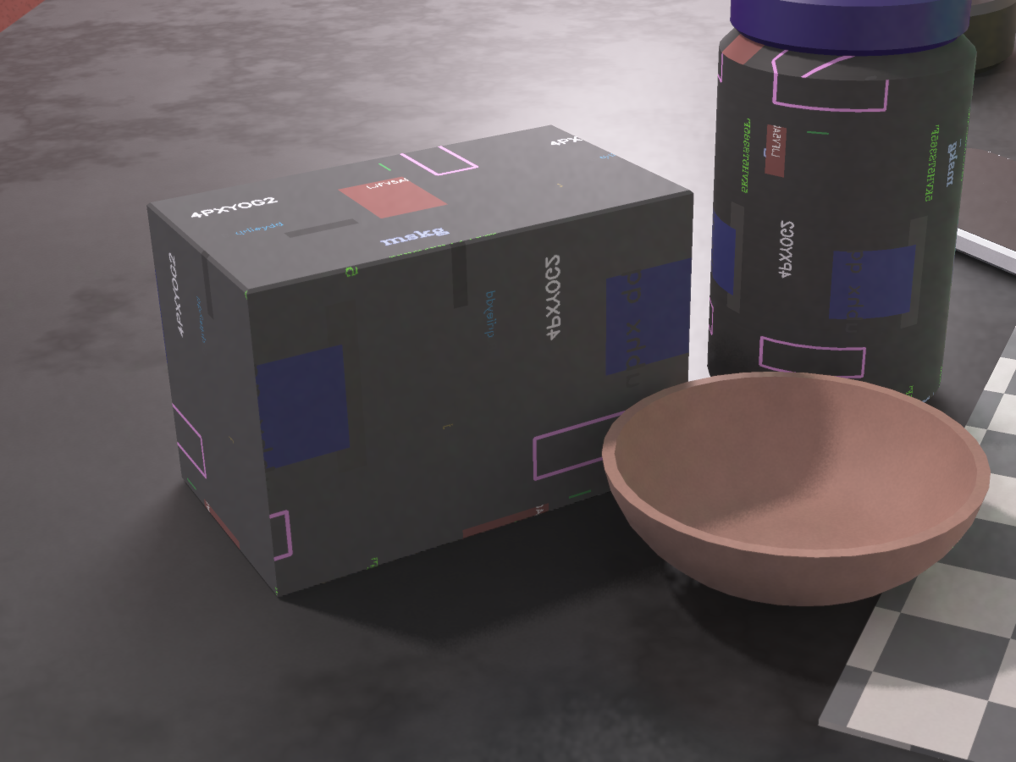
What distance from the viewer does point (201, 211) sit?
389mm

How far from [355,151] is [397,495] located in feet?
1.092

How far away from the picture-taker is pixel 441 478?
1.276ft

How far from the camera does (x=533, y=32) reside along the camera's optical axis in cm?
87.4

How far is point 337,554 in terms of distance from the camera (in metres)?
0.382

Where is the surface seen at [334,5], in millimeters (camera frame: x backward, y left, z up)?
(-945, 104, 224)

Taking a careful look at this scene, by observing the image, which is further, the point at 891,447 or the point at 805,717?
the point at 891,447

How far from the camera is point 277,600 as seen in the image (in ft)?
1.238

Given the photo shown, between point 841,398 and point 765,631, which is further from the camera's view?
point 841,398

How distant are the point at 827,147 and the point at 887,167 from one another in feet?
0.054

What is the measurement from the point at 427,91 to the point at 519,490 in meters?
0.408

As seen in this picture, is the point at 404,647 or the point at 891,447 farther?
the point at 891,447

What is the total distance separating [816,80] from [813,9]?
0.69 inches

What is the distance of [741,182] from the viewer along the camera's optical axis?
1.402 ft

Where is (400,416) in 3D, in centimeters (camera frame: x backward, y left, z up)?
(-37.6, 2.5, -0.8)

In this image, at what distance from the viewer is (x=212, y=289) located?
365 mm

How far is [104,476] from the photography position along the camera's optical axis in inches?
17.09
